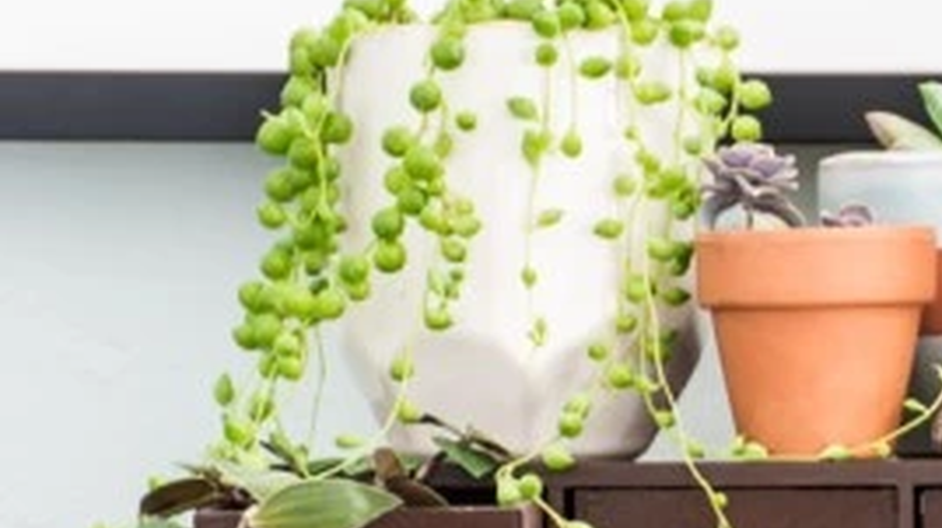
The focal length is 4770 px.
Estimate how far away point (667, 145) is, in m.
1.540
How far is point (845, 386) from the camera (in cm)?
150.2
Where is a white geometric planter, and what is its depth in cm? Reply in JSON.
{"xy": [516, 236], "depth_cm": 152.0}
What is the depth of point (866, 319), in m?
1.496
